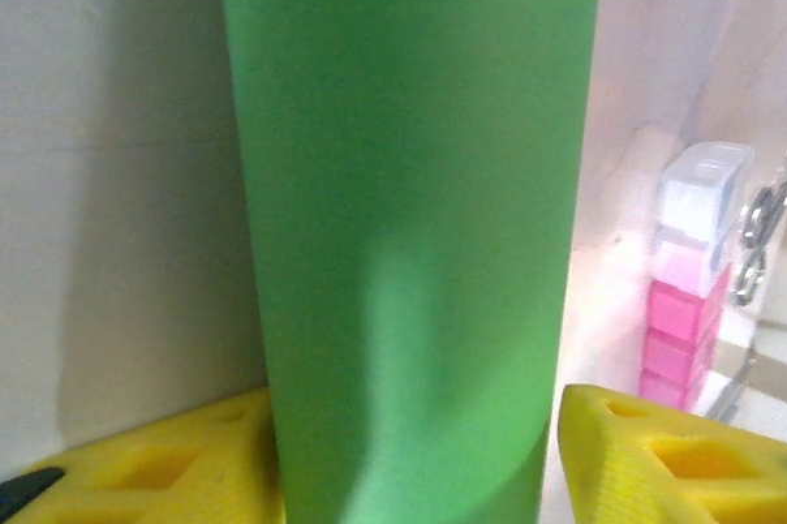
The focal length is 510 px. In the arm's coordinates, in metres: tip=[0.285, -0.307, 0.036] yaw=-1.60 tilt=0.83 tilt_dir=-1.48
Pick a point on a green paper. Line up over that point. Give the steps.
Green paper: at (411, 223)
Spot straight below the gripper: (426, 411)
Gap right in the image ≈ -0.015 m
Gap up in the image ≈ 0.045 m
Image right, in the arm's axes = (cos(yaw), sin(yaw)) = (cos(-1.60), sin(-1.60)) = (-0.029, -1.000)
Image up, in the arm's axes = (-sin(yaw), cos(yaw)) = (1.000, -0.029)
Move = gap right × image right + gap up × image up = -0.015 × (-0.029, -1.000) + 0.045 × (1.000, -0.029) = (0.045, 0.014) m
Target = tip + move = (0.285, -0.307) + (0.045, 0.014) = (0.330, -0.293) m
Distance to move = √(0.045² + 0.014²) = 0.047 m
Lined up already (within 0.02 m)? 0.047 ≥ 0.02, so no
